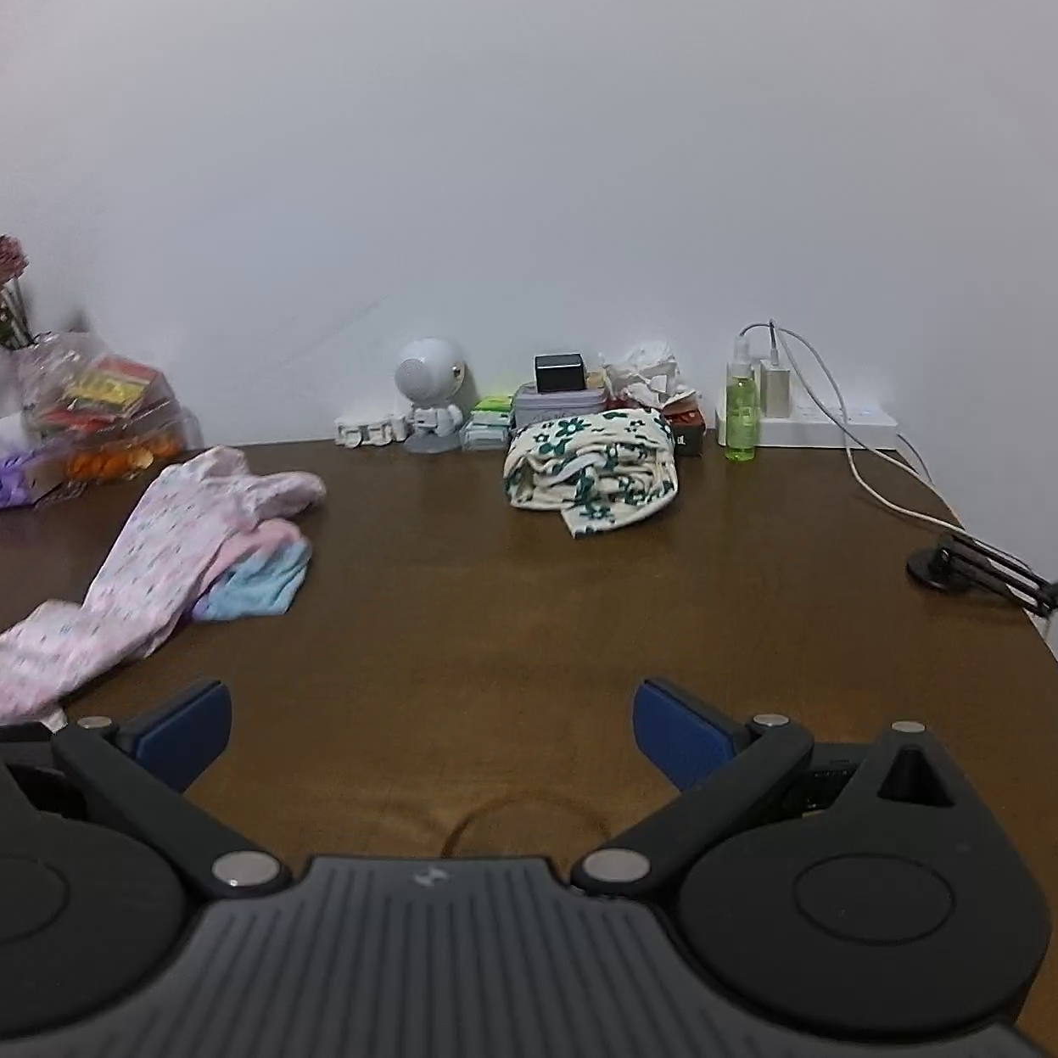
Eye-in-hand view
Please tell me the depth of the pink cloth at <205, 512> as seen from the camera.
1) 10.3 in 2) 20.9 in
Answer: 2
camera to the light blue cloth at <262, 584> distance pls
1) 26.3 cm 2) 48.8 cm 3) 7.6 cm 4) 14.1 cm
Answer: 2
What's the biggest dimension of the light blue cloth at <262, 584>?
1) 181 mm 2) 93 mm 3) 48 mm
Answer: 2
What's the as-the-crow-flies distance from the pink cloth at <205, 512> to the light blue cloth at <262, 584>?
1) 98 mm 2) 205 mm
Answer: 1
